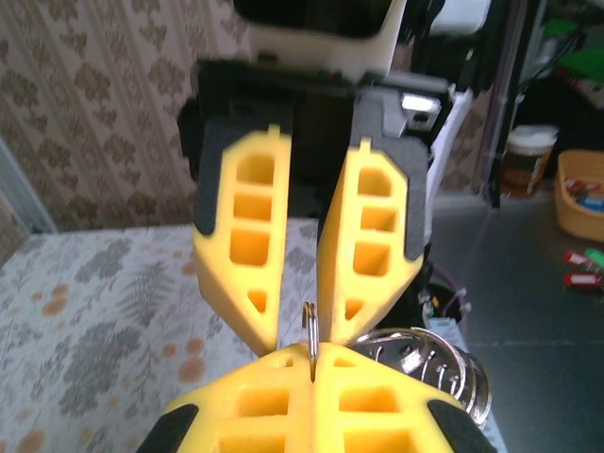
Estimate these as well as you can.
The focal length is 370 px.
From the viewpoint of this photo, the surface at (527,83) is 656 millimetres away.
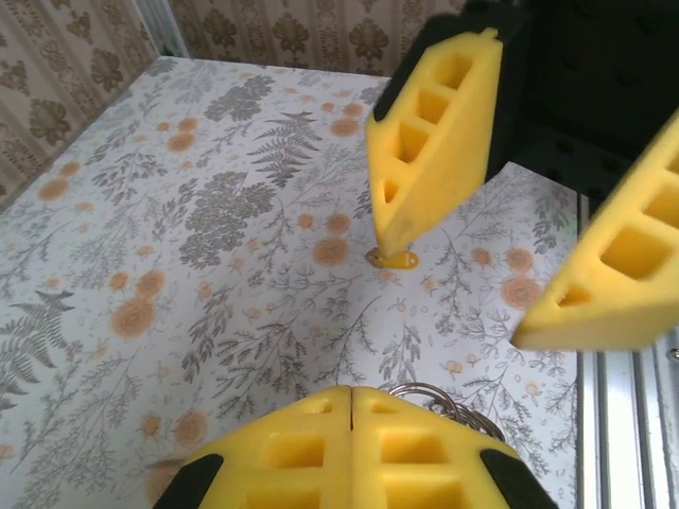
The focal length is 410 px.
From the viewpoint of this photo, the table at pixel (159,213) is 518 millimetres away.
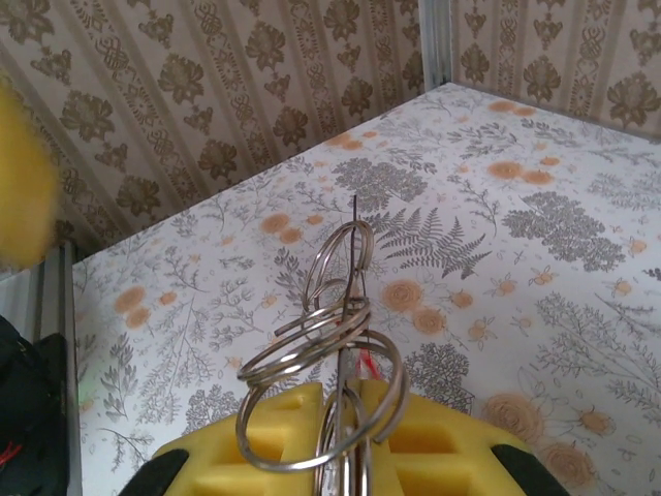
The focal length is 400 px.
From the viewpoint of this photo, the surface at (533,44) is 617 millimetres away.
